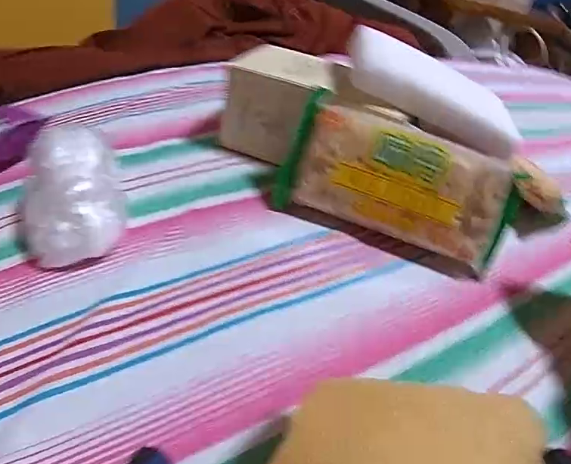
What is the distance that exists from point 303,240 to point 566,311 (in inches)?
5.29

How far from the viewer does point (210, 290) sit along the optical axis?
18.0cm

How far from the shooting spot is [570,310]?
19.8 centimetres

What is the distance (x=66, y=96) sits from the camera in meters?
0.305

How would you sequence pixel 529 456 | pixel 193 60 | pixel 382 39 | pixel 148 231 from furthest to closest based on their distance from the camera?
pixel 193 60, pixel 382 39, pixel 148 231, pixel 529 456

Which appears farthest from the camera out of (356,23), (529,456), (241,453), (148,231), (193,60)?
(356,23)

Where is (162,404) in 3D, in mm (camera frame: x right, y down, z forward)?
(-41, 54, 140)

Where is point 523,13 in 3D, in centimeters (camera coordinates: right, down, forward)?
(54.9, -56.7, 94.4)

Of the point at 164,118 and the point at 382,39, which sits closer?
the point at 382,39

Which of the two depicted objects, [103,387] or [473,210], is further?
[473,210]

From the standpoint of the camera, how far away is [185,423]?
135 mm

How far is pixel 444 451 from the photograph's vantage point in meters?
0.094

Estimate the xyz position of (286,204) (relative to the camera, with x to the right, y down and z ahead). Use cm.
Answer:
(0.0, -1.3, 22.9)

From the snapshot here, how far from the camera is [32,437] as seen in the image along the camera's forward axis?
0.403 ft

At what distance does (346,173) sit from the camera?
21.0 cm

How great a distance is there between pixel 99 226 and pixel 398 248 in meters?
0.135

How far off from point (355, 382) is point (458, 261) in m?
0.120

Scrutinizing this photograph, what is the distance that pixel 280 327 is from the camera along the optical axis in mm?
171

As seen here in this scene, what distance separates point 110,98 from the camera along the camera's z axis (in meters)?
0.304

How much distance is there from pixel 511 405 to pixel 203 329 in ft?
0.355

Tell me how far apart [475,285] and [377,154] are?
7.6cm

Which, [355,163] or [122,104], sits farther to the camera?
[122,104]

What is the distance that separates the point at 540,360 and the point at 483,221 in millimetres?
67
